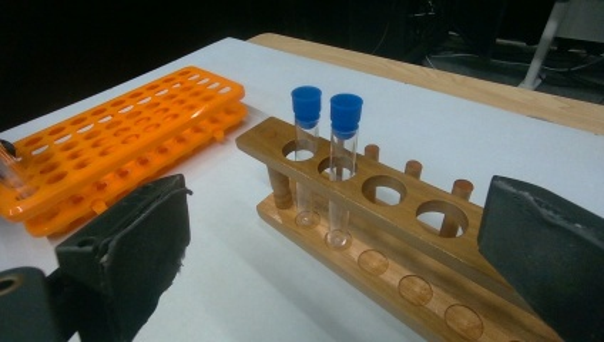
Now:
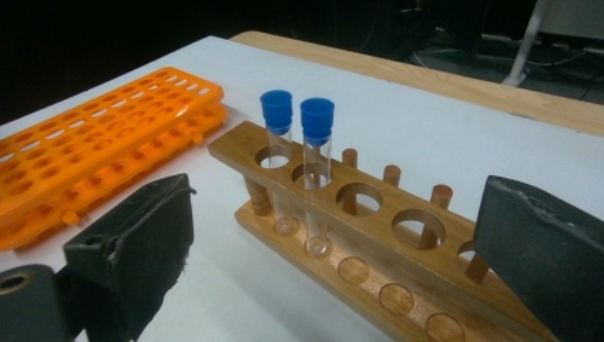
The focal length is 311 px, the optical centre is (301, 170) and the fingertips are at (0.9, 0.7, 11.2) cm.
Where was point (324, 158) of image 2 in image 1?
[349, 152]
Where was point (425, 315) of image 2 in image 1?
[443, 306]
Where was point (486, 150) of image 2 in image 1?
[504, 149]
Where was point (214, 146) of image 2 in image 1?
[241, 139]
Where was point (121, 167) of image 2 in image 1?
[147, 161]
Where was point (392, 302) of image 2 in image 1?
[411, 293]
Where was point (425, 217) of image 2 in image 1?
[447, 208]
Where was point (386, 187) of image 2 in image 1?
[410, 180]
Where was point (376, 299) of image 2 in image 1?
[396, 290]
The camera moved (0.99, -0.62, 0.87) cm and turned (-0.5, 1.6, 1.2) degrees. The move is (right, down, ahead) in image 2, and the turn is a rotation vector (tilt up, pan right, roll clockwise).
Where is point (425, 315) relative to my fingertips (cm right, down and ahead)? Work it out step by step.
In image 1: (443, 306)
Lens distortion: small
Without the rotation = (443, 306) rotated by (0.5, -1.6, -1.2) degrees = (435, 298)
Parallax in y = 298 − 315 = -17 px
Pixels from centre = 298 − 170 = 128 px
Depth = (focal length × move down − pixels from centre × move ahead) ÷ parallax = (311 × (-0.62) − 128 × 0.87) ÷ (-17) = (-192.82 − 111.36) ÷ (-17) = -304.18 ÷ (-17) = 17.9 cm
Right of the camera = (x − centre x) × depth ÷ focal length = (425 − 301) × 17.9 ÷ 311 = 7.1 cm
Down from the camera = (y − centre y) × depth ÷ focal length = (315 − 170) × 17.9 ÷ 311 = 8.3 cm
From the fingertips = (right, down, depth) − fingertips = (7.1, 8.3, 17.9) − (0.9, 0.7, 11.2) = (6.2, 7.6, 6.7) cm
Between the fingers? no
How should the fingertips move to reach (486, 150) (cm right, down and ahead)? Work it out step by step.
In image 1: (504, 149)
Lens distortion: small
Without the rotation = (504, 149) rotated by (0.5, -1.6, -1.2) degrees = (491, 143)
Parallax in y = 143 − 150 = -7 px, too small to triangulate
Estimated depth ≈ 29.0 cm
Right of the camera ≈ 17.4 cm
Down from the camera ≈ -1.9 cm
From the fingertips = (right, down, depth) − fingertips = (17.4, -1.9, 29.0) − (0.9, 0.7, 11.2) = (16.5, -2.6, 17.8) cm
Between the fingers? no
